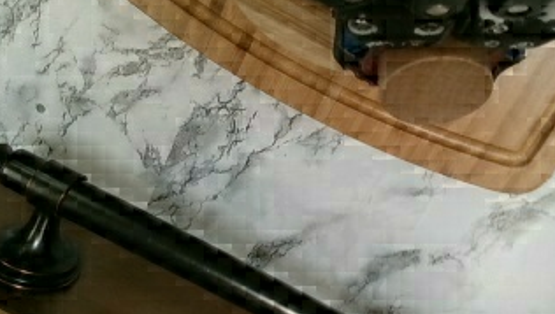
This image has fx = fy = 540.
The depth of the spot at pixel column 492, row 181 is 30.4 cm.
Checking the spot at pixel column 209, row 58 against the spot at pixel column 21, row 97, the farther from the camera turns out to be the spot at pixel column 21, row 97.
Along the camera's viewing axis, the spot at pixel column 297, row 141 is 34.0 cm out.
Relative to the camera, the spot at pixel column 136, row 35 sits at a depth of 34.2 cm.
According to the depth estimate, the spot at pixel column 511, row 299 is 33.8 cm from the camera.
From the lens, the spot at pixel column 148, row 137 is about 35.9 cm away.
